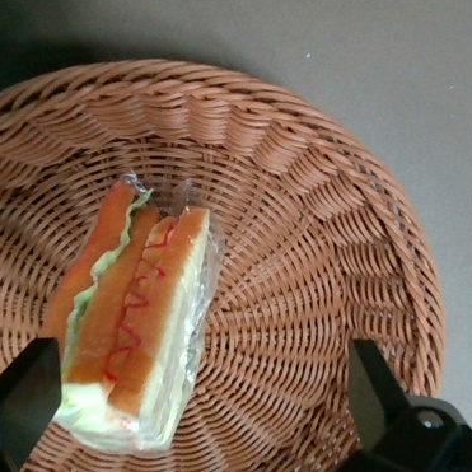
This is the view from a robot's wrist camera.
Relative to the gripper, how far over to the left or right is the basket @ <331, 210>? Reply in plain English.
Centering the tool tip on the basket @ <331, 210> calls for a sideways translation of 6 centimeters right.
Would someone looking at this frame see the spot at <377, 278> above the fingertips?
Yes.
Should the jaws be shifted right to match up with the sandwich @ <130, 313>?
No
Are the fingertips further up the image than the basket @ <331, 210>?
No.
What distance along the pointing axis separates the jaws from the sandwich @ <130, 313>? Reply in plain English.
In the pointing direction, the distance still to close between the jaws and the sandwich @ <130, 313> is 2 centimeters.
